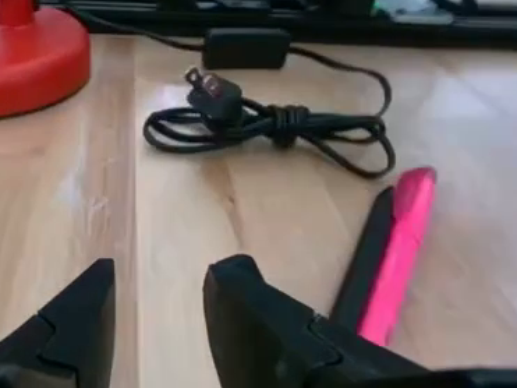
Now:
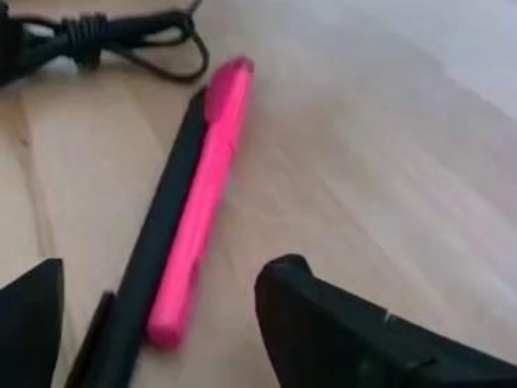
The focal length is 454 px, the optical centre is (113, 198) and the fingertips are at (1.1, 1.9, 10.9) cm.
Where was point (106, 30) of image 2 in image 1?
[306, 121]
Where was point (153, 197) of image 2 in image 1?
[346, 271]
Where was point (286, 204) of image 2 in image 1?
[465, 303]
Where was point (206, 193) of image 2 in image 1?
[396, 277]
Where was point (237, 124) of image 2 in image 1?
[423, 225]
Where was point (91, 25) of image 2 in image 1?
[296, 116]
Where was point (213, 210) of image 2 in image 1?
[403, 292]
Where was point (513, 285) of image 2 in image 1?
out of view
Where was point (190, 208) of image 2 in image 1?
[381, 288]
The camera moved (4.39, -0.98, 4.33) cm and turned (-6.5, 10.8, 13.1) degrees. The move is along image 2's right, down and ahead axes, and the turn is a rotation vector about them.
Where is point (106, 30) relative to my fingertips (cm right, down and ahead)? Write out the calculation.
In image 1: (306, 121)
Lens distortion: small
With the camera's turn undone = (306, 121) rotated by (6.5, -10.8, -13.1) degrees = (189, 41)
Shift in x = 189 − 106 = 83 px
Pixels from centre = 189 − 113 = 76 px
Depth = (focal length × move right − pixels from centre × move ahead) / shift = (454 × 4.39 − 76 × 4.33) / 83 = (1993.06 − 329.08) / 83 = 1663.98 / 83 = 20.0 cm
Right of the camera = (x − centre x) × depth / focal length = (106 − 113) × 20.0 / 454 = -0.3 cm
Down from the camera = (y − centre y) × depth / focal length = (30 − 198) × 20.0 / 454 = -7.4 cm
From the fingertips = (right, down, depth) − fingertips = (-0.3, -7.4, 20.0) − (1.1, 1.9, 10.9) = (-1.4, -9.3, 9.1) cm
Would closing now pinch that exact spot? no
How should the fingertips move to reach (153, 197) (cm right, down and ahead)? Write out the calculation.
In image 1: (346, 271)
Lens distortion: small
With the camera's turn undone = (346, 271) rotated by (6.5, -10.8, -13.1) degrees = (250, 175)
Shift in x = 250 − 153 = 97 px
Pixels from centre = 250 − 113 = 137 px
Depth = (focal length × move right − pixels from centre × move ahead) / shift = (454 × 4.39 − 137 × 4.33) / 97 = (1993.06 − 593.21) / 97 = 1399.85 / 97 = 14.4 cm
Right of the camera = (x − centre x) × depth / focal length = (153 − 113) × 14.4 / 454 = 1.3 cm
Down from the camera = (y − centre y) × depth / focal length = (197 − 198) × 14.4 / 454 = 0.0 cm
From the fingertips = (right, down, depth) − fingertips = (1.3, 0.0, 14.4) − (1.1, 1.9, 10.9) = (0.2, -1.9, 3.5) cm
Would closing now pinch that exact spot? no
